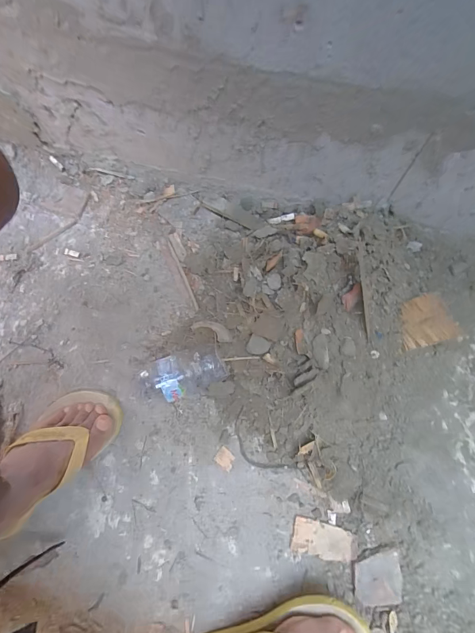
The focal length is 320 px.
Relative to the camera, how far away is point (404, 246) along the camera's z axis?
1.605ft

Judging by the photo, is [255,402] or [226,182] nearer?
[255,402]

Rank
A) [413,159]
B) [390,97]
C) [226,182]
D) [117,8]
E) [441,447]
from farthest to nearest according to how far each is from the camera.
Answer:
[226,182], [441,447], [413,159], [390,97], [117,8]

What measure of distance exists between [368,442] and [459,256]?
328 millimetres

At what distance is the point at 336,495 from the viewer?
0.432 metres

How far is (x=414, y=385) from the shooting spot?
457mm

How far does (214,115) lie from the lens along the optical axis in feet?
1.325

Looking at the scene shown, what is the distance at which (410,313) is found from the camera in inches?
17.00

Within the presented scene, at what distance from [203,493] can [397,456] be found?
0.881 ft

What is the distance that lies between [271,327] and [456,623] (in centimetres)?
42.6

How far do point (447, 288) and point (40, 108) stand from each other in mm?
669

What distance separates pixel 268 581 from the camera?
1.358 ft

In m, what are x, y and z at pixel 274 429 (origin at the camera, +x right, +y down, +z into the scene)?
(0.051, 0.159, 0.453)

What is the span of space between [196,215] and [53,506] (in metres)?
0.474

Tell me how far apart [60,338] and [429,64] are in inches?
22.34

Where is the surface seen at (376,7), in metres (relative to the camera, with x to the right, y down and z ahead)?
(0.117, -0.261, 0.273)

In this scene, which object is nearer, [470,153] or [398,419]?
[470,153]

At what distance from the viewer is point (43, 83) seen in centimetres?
42.3

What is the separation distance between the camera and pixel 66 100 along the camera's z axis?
0.443 m

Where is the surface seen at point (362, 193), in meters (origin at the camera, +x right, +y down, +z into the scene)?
(0.181, -0.179, 0.470)

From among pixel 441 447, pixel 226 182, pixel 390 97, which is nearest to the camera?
pixel 390 97

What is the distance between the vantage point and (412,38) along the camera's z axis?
0.291 metres

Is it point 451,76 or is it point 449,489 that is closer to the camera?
point 451,76
